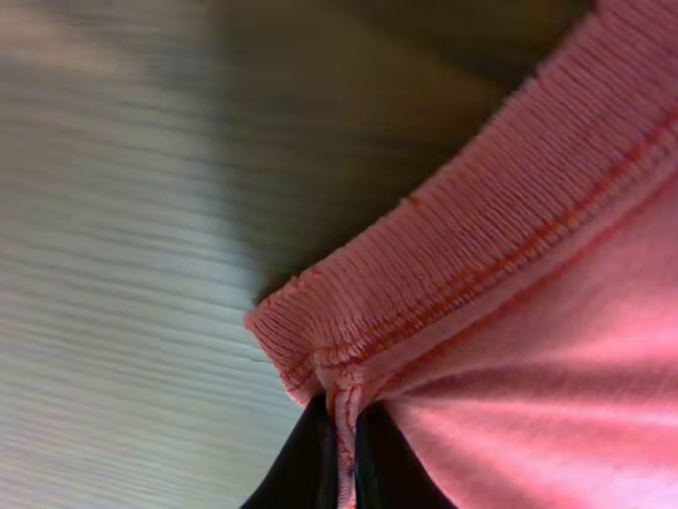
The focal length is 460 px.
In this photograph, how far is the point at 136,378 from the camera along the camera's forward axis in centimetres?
10.5

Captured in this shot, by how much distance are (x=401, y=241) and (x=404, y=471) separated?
0.034 meters

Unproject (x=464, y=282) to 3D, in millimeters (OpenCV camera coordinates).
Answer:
(21, 5, 76)

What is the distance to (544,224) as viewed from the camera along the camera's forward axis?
0.070 m

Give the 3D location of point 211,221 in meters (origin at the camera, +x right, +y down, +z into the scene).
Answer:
(-0.022, -0.006, 0.081)

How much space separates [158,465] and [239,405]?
0.038 m

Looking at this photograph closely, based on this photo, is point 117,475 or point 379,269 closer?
point 379,269

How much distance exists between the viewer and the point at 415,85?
64 mm

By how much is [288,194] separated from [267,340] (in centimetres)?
3.0

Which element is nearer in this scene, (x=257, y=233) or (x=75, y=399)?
(x=257, y=233)

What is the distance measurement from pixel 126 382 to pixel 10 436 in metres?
0.049

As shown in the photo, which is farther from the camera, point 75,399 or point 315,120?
point 75,399

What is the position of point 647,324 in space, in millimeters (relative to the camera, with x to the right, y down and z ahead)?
(51, 12, 74)

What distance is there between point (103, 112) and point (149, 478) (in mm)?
99

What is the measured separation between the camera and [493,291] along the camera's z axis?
76 mm

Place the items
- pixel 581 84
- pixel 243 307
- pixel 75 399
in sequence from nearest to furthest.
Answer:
pixel 581 84
pixel 243 307
pixel 75 399

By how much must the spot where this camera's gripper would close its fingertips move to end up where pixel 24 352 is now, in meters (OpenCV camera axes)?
(-0.074, -0.011, 0.012)

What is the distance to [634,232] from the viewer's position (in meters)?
0.068

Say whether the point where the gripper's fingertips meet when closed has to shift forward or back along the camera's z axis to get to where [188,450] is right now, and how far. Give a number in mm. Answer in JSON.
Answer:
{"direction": "forward", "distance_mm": 20}

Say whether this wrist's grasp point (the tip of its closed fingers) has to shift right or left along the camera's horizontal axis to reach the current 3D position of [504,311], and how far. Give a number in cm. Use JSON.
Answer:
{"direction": "right", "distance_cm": 2.8}

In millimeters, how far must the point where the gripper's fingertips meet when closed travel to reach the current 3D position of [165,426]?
46

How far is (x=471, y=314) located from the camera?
78 mm

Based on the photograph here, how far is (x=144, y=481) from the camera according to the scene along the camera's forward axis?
12.6cm

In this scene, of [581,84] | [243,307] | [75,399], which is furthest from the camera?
[75,399]

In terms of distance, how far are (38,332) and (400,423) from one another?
8.2cm

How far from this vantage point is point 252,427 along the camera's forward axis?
0.107 m

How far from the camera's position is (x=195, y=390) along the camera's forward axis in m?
0.104
